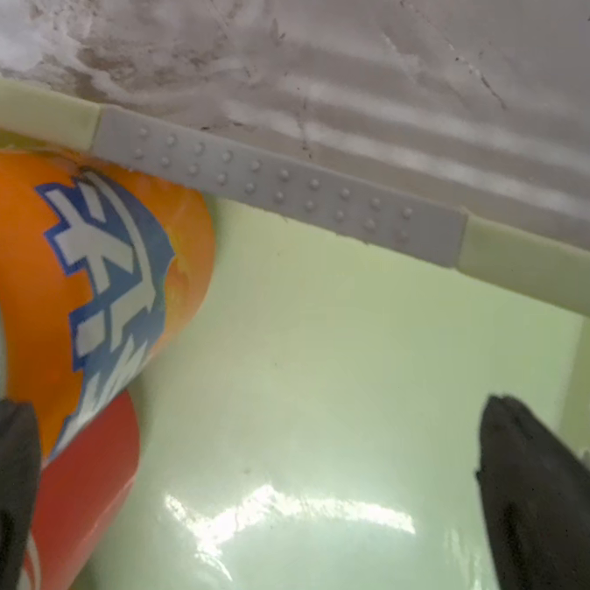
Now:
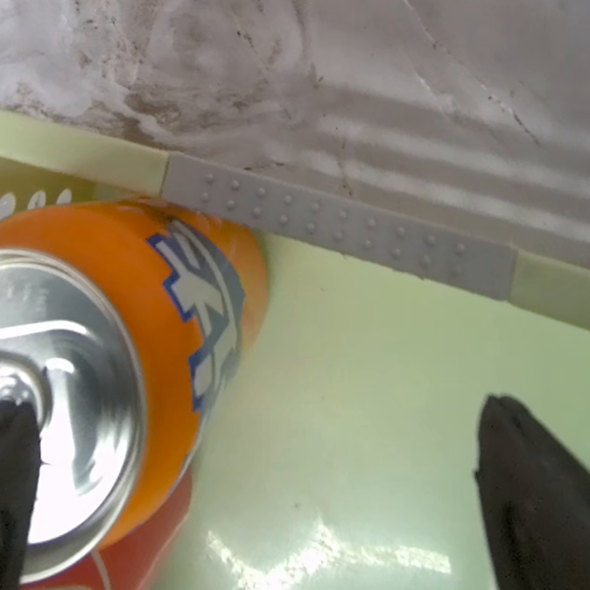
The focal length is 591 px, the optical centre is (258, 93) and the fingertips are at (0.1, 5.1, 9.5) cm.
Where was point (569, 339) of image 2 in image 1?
[523, 308]
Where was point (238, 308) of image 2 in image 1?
[159, 267]
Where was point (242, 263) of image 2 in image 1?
[182, 225]
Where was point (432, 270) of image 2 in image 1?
[377, 234]
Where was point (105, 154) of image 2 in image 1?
[29, 104]
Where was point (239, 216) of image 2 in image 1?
[175, 175]
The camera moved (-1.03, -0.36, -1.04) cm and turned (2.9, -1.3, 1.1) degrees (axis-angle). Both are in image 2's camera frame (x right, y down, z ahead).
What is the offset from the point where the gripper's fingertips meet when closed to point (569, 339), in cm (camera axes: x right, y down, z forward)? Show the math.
Same point in image 1: (523, 308)
Lens distortion: small, but non-square pixels can throw off triangulation
Depth by eye ≈ 19.1 cm
Right of the camera ≈ 10.1 cm
Down from the camera ≈ 7.4 cm
Offset = (right, down, depth) − fingertips = (10.1, 7.4, 19.1) − (0.1, 5.1, 9.5) = (10.0, 2.3, 9.6) cm
Between the fingers? no
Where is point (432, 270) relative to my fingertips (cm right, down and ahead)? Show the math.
Same point in image 1: (377, 234)
Lens distortion: small
Without the rotation = (377, 234) rotated by (-2.9, 1.3, -1.1) degrees = (396, 264)
Disparity in x = 396 − 432 = -36 px
Pixels from centre = 396 − 258 = 138 px
Depth = (focal length × move right − pixels from centre × move ahead) / disparity = (591 × (-1.03) − 138 × (-1.04)) / (-36) = (-608.73 − (-143.52)) / (-36) = -465.21 / (-36) = 12.9 cm
Right of the camera ≈ 3.8 cm
Down from the camera ≈ 3.6 cm
Offset = (right, down, depth) − fingertips = (3.8, 3.6, 12.9) − (0.1, 5.1, 9.5) = (3.7, -1.5, 3.4) cm
Between the fingers? no
